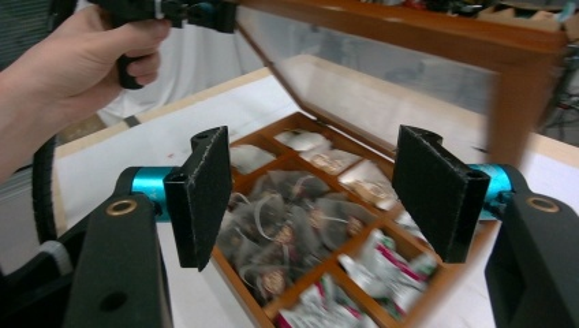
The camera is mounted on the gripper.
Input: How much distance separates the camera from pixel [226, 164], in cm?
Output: 10.2 cm or so.
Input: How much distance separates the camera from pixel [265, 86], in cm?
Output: 58.5 cm or so.
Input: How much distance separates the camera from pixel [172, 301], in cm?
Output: 26.5 cm or so.
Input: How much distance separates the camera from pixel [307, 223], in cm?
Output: 25.5 cm or so.
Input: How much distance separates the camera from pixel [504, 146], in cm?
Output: 15.3 cm or so.
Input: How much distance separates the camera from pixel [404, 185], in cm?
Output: 10.6 cm or so.
